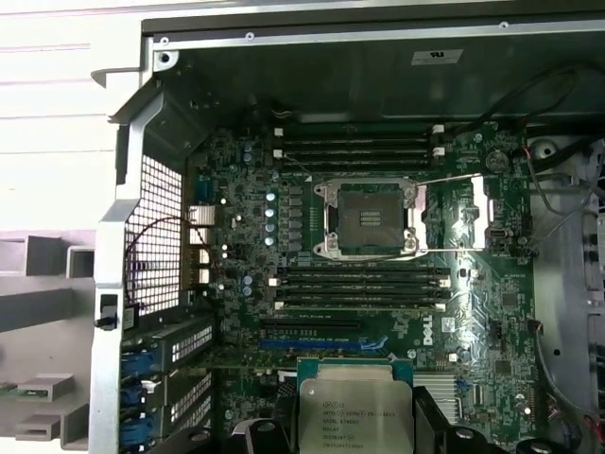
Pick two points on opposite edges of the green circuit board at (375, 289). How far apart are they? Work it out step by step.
Actual span: about 28.6 cm
Endpoints: (213, 294), (532, 285)
Span in pixels = sqrt((532 - 213)^2 + (294 - 285)^2) = 319 px
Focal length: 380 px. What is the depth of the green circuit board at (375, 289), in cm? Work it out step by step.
Distance from the camera = focal length * actual span / span in pixels = 380 * 28.6 / 319 = 34.1 cm
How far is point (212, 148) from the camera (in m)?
0.358
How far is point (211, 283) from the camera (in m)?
0.344
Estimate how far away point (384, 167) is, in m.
0.339
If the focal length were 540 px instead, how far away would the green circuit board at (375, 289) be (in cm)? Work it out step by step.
Distance from the camera = focal length * actual span / span in pixels = 540 * 28.6 / 319 = 48.4 cm
